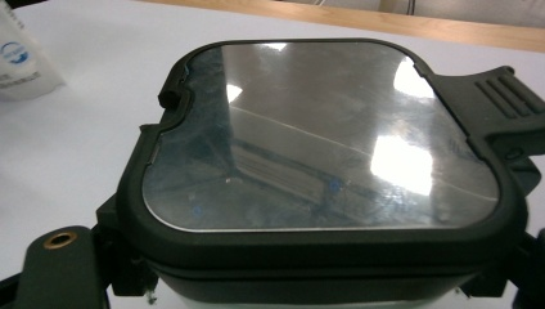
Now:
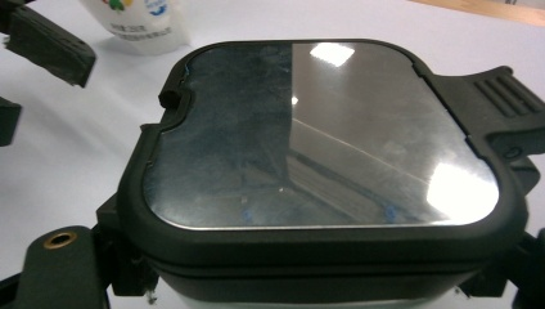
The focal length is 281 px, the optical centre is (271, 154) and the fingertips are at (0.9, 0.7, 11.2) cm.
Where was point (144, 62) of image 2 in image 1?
[19, 106]
